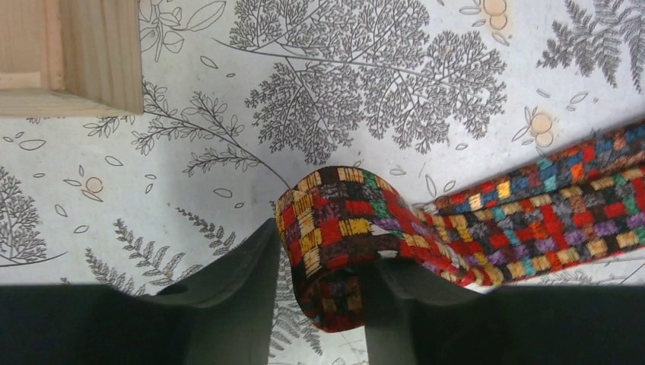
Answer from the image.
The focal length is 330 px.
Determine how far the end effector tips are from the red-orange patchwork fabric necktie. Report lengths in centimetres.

about 11.0cm

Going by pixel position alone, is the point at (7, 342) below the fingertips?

yes

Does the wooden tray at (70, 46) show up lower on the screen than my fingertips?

no

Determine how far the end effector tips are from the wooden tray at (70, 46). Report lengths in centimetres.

about 11.0cm

